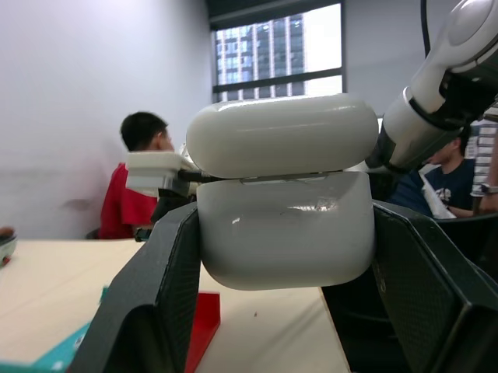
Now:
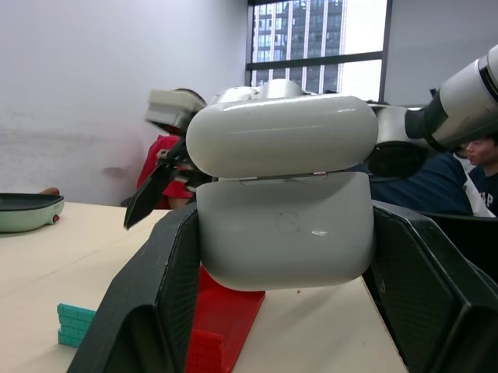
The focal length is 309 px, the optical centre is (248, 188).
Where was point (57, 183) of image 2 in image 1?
[11, 222]
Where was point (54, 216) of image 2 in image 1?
[4, 258]
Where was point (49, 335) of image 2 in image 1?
out of view
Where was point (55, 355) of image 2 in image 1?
out of view
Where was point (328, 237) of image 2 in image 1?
moved
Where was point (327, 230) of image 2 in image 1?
moved
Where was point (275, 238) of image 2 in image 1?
moved
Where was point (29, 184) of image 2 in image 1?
out of view
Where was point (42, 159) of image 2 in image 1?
out of view
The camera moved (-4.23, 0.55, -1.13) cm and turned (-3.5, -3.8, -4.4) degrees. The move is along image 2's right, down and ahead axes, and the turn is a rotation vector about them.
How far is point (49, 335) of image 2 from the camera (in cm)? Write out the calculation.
Same point in image 1: out of view, so can't triangulate
Estimated depth: about 26.8 cm
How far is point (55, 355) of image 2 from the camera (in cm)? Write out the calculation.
Same point in image 1: out of view, so can't triangulate
Estimated depth: about 24.2 cm
